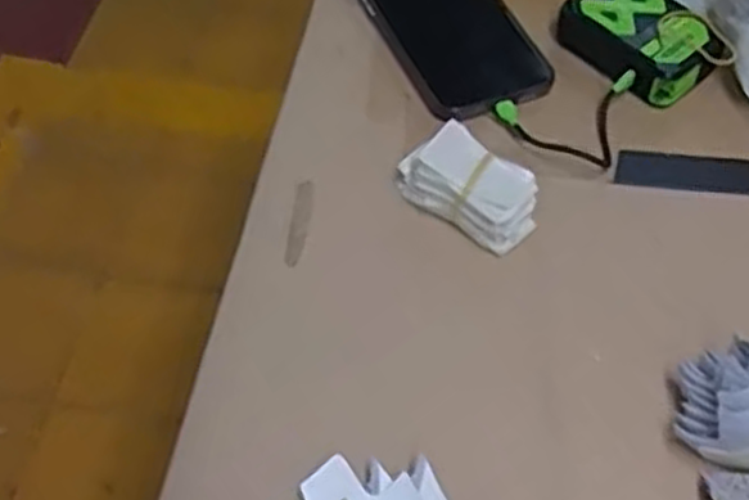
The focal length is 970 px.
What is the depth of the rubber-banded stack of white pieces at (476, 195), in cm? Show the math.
Opposite edges: (415, 148), (532, 230)
Actual span ≈ 7.6 cm
Span in the image = √((532 − 415)² + (230 − 148)²) = 143 px
Depth = focal length × actual span / span in the image = 970 × 7.6 / 143 = 51.6 cm
